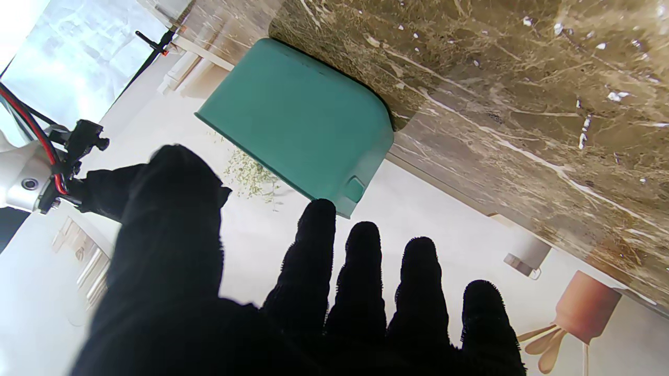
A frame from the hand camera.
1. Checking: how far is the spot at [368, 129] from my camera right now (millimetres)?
343mm
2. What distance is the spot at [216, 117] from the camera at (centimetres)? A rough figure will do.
37cm
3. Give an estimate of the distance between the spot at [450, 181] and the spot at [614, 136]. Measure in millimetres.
307mm
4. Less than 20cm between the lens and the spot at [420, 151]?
no
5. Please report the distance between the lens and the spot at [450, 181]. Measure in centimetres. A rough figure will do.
48cm
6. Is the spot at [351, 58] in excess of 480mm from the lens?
no
